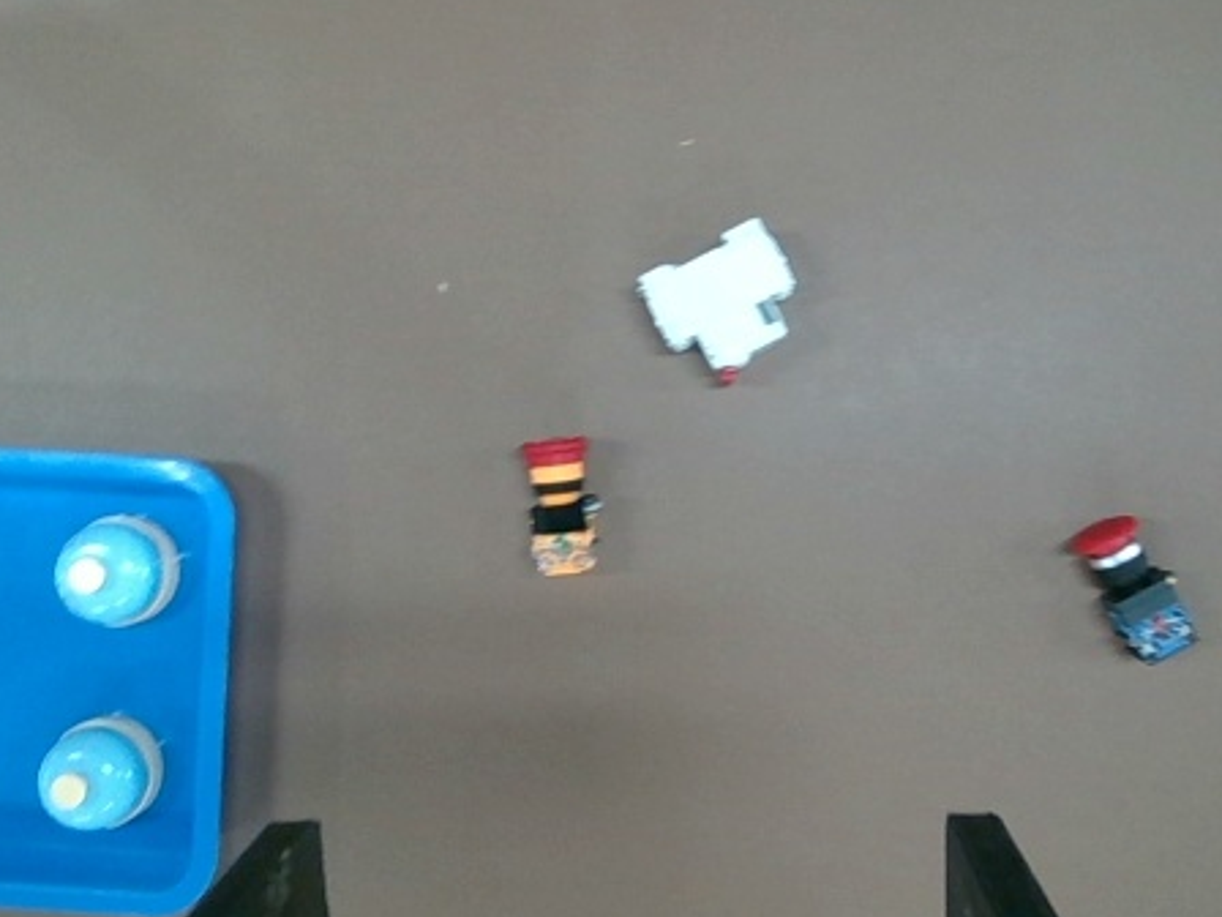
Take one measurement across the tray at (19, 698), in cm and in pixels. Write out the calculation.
Physical span ≈ 26.2 cm
Edge pixels: (9, 905), (33, 450)
Span in pixels = sqrt((33 - 9)^2 + (905 - 450)^2) = 456 px
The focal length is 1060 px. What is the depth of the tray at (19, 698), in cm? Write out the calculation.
Depth = focal length * physical span / span in pixels = 1060 * 26.2 / 456 = 60.9 cm
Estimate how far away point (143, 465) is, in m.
0.60
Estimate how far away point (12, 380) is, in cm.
63.5
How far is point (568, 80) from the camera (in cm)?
62.4
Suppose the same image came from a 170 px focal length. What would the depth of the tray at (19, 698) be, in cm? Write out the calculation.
Depth = focal length * physical span / span in pixels = 170 * 26.2 / 456 = 9.8 cm
